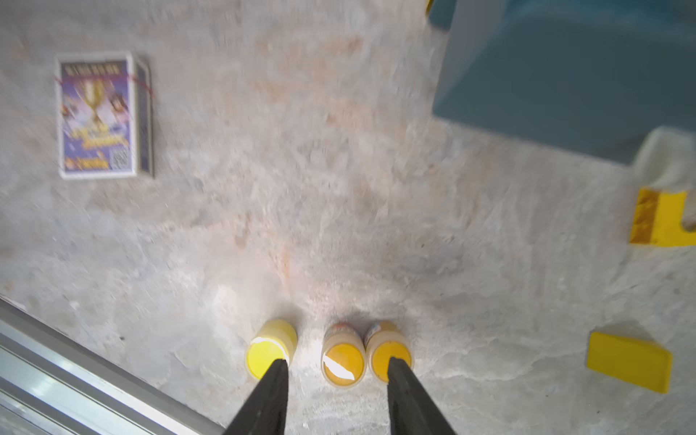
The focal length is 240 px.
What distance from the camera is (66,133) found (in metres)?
0.195

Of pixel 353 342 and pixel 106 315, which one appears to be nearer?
pixel 353 342

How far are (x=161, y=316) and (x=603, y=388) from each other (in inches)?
15.06

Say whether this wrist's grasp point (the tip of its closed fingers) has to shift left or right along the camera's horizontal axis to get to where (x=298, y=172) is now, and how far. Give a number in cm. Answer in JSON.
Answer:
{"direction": "left", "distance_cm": 3.5}

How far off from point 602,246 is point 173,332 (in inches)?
14.74

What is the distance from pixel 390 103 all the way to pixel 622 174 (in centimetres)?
20.7

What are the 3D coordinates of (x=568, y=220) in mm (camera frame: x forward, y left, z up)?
(210, -199, 7)

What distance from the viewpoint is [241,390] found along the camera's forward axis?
20.7 centimetres

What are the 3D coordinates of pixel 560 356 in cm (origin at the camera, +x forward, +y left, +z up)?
(20.9, -19.2, -10.2)

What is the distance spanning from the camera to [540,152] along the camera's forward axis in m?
0.211

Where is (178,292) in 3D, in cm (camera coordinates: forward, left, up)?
(20.8, 13.6, -5.1)

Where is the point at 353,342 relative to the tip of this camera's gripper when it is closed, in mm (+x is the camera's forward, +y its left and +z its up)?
(83, -11, -27)

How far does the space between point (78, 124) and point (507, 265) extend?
0.370 metres

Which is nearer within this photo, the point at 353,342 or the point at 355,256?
the point at 353,342

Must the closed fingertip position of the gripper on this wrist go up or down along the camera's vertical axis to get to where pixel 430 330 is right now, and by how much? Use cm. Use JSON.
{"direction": "down", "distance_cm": 3.1}

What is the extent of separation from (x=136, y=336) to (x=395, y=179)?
25.4 cm

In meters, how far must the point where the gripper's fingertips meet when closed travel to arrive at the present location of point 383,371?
0.097

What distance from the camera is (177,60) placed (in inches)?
8.34

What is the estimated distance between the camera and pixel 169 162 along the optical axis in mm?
210

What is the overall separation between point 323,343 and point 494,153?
0.212 metres

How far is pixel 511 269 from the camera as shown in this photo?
20.9 cm

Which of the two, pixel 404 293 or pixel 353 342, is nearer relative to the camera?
pixel 353 342

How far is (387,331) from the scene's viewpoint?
0.188 metres

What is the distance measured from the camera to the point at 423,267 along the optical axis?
21.0 cm

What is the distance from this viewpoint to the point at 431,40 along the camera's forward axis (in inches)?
8.33
